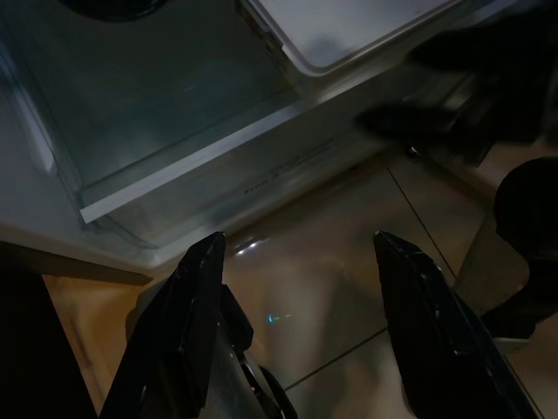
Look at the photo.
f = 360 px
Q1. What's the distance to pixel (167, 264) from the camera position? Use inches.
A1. Approximately 25in.

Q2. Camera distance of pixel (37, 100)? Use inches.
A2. Maybe 14in.

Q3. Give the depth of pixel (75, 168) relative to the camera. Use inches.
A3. That's 14in.

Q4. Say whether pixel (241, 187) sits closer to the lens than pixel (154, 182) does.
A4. No.

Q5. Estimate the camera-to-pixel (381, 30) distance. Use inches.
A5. 12in.

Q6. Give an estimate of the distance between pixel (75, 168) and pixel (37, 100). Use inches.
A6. Around 3in.

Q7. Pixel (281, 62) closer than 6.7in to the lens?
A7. No.

